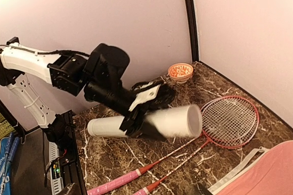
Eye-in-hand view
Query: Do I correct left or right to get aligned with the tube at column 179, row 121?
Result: right
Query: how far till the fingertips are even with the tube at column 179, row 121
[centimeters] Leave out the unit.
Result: 22.5
